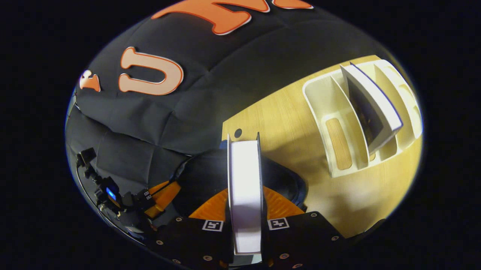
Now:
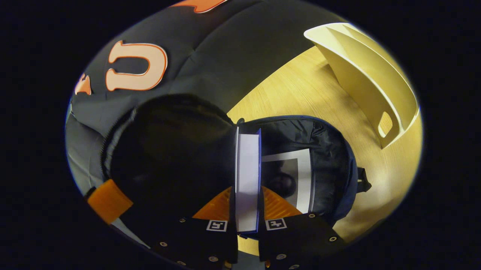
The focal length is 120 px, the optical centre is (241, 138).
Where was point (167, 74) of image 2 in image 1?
[181, 86]
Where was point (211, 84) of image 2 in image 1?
[218, 98]
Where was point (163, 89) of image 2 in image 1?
[174, 96]
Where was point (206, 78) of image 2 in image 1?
[215, 93]
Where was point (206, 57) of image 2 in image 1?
[218, 77]
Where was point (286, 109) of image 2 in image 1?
[276, 130]
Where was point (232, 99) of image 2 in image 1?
[233, 111]
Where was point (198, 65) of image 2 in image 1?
[211, 83]
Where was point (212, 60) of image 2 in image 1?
[224, 80]
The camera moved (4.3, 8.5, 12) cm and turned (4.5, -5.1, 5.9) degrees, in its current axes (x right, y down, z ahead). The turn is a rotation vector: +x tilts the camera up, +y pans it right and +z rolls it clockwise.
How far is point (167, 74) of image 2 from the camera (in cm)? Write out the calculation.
Same point in image 1: (181, 86)
Lens distortion: too large to triangulate
Estimated depth ≈ 31.5 cm
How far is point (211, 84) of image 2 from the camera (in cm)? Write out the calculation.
Same point in image 1: (218, 98)
Lens distortion: too large to triangulate
Estimated depth ≈ 42.6 cm
